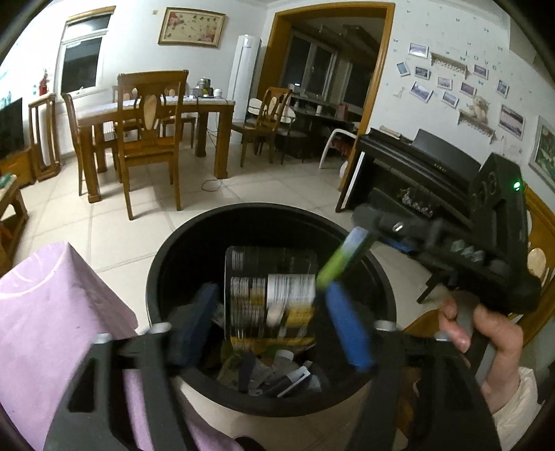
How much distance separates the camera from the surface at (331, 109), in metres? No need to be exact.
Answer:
About 3.49 m.
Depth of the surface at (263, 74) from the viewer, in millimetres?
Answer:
Around 2794 mm.
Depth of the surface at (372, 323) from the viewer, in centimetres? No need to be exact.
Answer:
8 cm or so.
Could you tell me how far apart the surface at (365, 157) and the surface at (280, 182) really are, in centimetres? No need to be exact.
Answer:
That's roughly 91 cm.
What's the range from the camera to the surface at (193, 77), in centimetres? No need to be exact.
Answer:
It's 243 cm away.
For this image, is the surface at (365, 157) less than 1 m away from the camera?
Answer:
Nope.
